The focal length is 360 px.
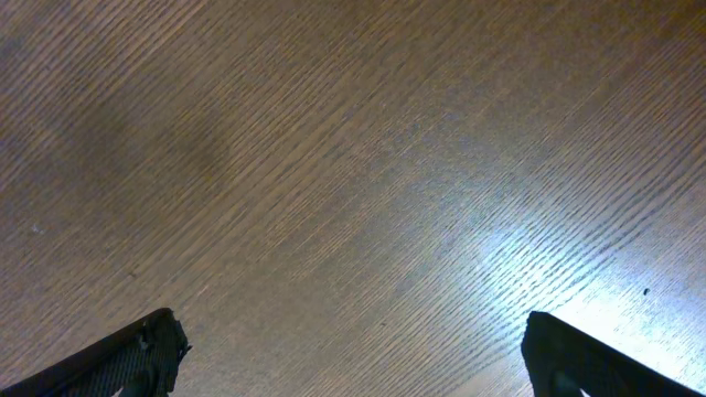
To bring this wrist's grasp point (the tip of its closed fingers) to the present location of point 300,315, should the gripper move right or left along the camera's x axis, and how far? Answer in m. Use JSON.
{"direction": "left", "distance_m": 0.028}

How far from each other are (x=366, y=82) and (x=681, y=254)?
0.763ft

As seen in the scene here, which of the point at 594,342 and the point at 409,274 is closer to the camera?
the point at 594,342

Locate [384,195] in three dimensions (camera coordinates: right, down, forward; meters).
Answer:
(0.019, -0.001, 0.201)

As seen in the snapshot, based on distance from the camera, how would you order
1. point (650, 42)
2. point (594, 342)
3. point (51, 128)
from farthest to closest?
point (650, 42) > point (51, 128) > point (594, 342)

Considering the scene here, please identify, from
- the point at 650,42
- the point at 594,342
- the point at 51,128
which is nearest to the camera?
the point at 594,342

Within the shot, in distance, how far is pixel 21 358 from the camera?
7.37 inches

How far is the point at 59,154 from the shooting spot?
0.177 metres

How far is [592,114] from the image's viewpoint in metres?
0.211

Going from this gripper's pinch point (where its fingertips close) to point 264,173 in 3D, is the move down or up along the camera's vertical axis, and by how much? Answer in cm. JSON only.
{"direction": "up", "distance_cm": 4.7}

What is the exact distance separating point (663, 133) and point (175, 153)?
28.6 centimetres

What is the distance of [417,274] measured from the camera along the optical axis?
20.9 cm

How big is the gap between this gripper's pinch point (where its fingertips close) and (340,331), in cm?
12.1

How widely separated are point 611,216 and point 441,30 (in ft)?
0.510

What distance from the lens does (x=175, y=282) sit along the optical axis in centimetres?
19.2

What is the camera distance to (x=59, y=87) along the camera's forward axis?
0.174 m

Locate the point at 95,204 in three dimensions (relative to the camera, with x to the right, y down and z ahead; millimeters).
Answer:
(-131, 4, 182)

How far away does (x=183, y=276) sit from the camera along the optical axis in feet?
0.632

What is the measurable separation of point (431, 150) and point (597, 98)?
10.6 centimetres

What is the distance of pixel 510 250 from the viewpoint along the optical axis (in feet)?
0.706

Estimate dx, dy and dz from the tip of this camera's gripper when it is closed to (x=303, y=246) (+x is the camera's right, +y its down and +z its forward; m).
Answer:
(-0.025, -0.007, 0.104)

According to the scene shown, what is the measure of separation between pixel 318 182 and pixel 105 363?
0.138m

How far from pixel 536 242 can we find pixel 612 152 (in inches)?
2.81

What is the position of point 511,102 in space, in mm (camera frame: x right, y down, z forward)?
(92, -54, 204)

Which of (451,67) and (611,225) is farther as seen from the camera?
(611,225)

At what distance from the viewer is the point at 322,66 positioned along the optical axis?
188 millimetres
